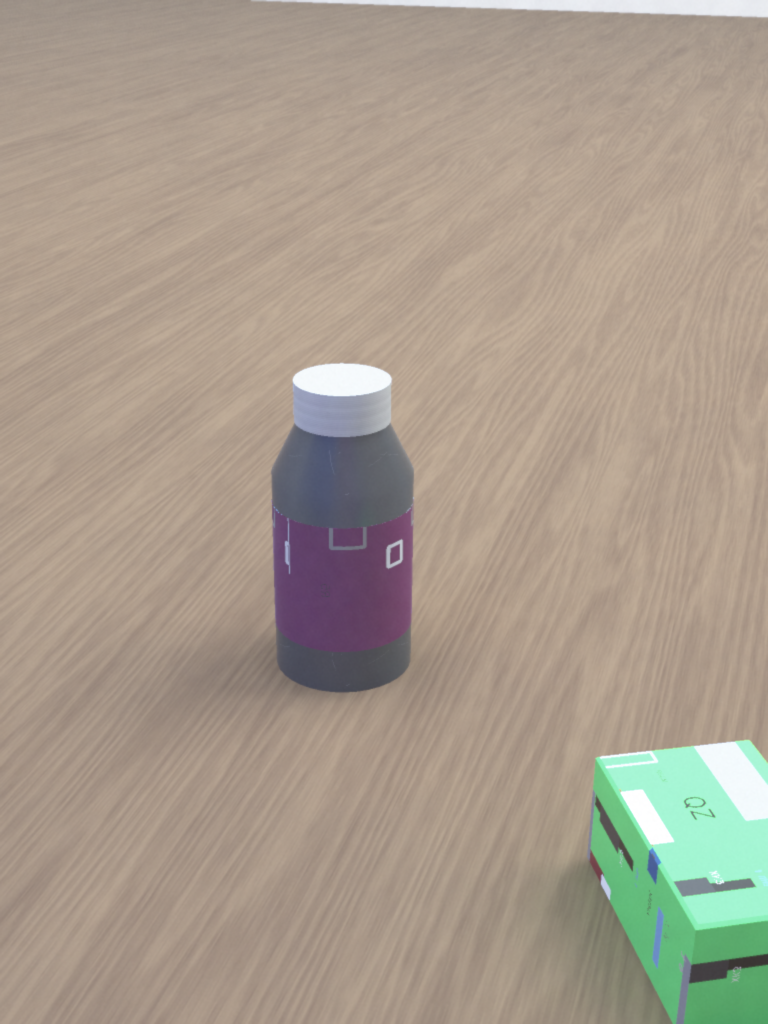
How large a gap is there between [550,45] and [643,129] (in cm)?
83.8

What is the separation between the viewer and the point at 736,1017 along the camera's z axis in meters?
0.31

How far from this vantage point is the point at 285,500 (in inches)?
16.51

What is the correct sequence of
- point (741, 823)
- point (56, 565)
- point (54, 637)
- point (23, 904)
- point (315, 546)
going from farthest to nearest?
point (56, 565) > point (54, 637) > point (315, 546) > point (23, 904) > point (741, 823)

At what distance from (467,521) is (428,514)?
0.02 metres

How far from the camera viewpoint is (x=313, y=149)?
1.34 meters

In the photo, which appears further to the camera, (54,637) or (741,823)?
(54,637)

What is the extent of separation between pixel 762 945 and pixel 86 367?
1.717 feet

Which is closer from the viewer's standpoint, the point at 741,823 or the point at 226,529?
the point at 741,823

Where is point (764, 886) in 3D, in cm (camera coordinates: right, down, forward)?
(8.5, 8.3, 30.5)

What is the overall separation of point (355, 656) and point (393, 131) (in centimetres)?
109.7

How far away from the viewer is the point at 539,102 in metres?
1.64

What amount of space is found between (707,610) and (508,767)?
0.12 meters

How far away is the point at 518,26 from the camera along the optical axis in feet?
8.26

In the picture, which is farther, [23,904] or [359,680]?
[359,680]

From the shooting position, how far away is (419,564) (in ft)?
1.71

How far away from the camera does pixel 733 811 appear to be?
12.98 inches

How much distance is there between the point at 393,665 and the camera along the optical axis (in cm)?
44.3

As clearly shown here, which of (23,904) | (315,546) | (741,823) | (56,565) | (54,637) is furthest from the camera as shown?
(56,565)

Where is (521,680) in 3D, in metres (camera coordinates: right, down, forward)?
(0.045, 0.055, 0.446)

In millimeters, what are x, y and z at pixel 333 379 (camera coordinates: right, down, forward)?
(-15, -40, 418)

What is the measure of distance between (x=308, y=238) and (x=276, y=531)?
23.89 inches

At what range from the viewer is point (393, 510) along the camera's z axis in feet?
1.38
